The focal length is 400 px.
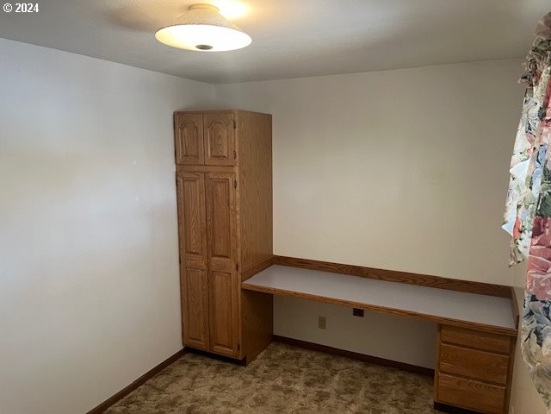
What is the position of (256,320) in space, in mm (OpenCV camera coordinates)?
(-174, 1018, 3641)

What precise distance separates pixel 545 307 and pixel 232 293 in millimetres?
2577

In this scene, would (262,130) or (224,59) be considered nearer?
(224,59)

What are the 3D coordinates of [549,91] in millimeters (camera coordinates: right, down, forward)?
(876, -367, 1294)

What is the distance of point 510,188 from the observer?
6.31ft

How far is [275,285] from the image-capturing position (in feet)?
10.8

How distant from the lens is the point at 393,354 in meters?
3.48

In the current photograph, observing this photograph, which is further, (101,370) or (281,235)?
(281,235)

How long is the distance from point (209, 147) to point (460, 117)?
6.33 ft

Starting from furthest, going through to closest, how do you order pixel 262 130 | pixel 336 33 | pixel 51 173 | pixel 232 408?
1. pixel 262 130
2. pixel 232 408
3. pixel 51 173
4. pixel 336 33

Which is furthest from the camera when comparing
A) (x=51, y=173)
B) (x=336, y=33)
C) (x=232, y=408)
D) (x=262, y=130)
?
(x=262, y=130)

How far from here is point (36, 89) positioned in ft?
7.80

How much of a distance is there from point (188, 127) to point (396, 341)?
8.30 feet

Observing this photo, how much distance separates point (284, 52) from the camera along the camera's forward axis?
252cm

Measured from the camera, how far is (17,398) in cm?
237

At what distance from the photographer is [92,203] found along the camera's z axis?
2768 millimetres

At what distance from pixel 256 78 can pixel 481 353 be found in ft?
8.93

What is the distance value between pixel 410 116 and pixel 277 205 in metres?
1.39

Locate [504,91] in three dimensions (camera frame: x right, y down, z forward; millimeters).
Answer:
(1593, -798, 2812)

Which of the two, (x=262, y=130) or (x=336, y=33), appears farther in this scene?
(x=262, y=130)

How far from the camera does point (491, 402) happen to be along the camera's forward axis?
267cm

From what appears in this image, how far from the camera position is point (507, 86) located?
2.80 meters

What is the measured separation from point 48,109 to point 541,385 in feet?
8.90
